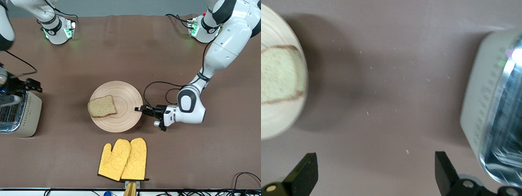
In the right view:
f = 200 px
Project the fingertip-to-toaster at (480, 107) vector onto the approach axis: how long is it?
Around 7.0 inches forward.
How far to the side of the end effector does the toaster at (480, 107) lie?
Roughly 6.7 inches right for the toaster at (480, 107).
